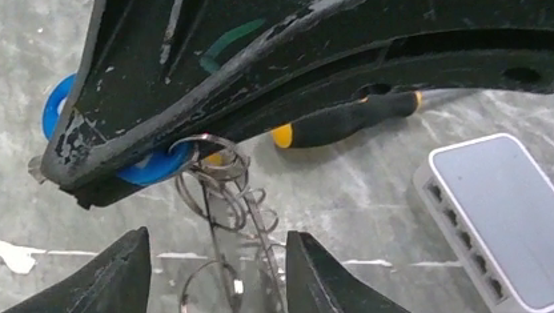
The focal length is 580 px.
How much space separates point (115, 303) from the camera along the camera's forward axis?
10.5 centimetres

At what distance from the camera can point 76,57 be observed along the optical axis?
0.343 metres

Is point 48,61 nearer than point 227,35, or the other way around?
point 227,35

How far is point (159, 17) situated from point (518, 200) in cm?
25.9

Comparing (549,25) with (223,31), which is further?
(223,31)

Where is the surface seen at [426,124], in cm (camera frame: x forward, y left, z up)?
(38.1, -9.6, 2.1)

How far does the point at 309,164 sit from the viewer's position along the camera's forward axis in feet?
1.110

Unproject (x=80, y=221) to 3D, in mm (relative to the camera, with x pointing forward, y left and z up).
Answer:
(282, 99, -33)

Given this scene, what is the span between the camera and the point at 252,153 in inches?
13.08

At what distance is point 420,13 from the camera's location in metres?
0.112

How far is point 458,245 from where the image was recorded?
1.060 ft

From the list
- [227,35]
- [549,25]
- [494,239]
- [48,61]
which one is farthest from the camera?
[48,61]

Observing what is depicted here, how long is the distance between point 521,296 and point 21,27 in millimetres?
321

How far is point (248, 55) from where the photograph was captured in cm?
11.8

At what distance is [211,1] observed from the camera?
135 millimetres

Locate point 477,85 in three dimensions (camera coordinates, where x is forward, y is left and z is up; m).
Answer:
(0.138, -0.046, 0.016)

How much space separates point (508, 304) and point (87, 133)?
243 mm

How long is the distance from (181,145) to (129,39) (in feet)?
0.098

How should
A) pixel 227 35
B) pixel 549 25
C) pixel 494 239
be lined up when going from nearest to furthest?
pixel 549 25, pixel 227 35, pixel 494 239

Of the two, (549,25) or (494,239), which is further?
(494,239)

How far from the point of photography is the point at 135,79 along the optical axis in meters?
0.137

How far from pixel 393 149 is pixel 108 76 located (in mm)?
248

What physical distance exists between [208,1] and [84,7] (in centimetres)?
26.6
